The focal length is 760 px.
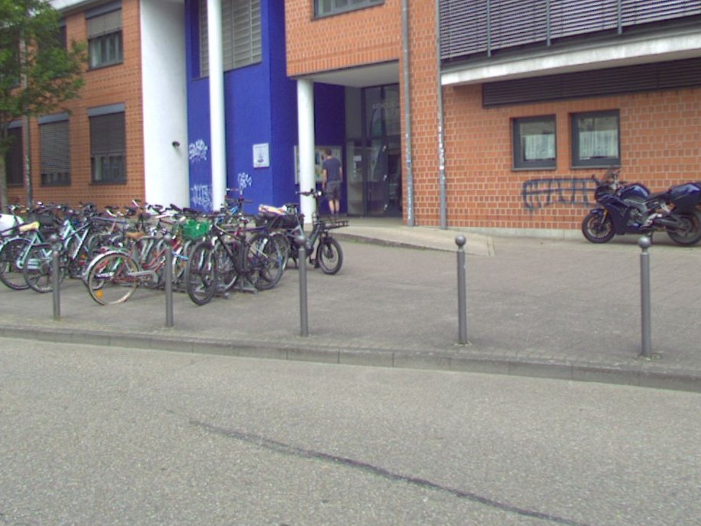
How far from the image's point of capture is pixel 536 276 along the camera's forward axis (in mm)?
9978

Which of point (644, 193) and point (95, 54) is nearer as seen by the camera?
point (644, 193)

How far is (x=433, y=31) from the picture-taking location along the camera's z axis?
15.8m

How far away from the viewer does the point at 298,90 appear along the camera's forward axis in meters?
20.5

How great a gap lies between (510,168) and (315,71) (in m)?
5.88

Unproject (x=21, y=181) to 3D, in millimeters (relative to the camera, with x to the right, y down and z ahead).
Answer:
(-12723, -3083, 29539)

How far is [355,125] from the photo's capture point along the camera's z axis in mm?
21808

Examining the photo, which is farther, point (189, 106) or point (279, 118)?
point (189, 106)

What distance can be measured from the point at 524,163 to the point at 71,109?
1770cm

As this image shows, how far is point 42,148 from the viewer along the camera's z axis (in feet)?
92.0

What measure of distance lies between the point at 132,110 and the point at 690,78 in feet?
55.5

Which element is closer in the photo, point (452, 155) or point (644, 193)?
point (644, 193)

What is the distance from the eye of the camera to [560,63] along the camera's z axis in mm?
13083

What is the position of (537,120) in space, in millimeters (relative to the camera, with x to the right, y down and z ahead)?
(3629, -2672, 14517)

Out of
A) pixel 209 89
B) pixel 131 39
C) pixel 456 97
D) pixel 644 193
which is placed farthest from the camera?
pixel 131 39

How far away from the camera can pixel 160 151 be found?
79.4 feet

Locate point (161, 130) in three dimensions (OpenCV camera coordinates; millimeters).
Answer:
(-6019, -4123, 24143)

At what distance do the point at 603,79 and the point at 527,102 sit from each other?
5.12 ft

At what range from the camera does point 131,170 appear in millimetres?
23960

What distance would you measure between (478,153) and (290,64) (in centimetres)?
601

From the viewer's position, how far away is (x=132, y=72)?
2351cm

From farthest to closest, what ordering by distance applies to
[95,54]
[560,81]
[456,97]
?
[95,54] > [456,97] > [560,81]

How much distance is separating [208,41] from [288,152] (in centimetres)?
403
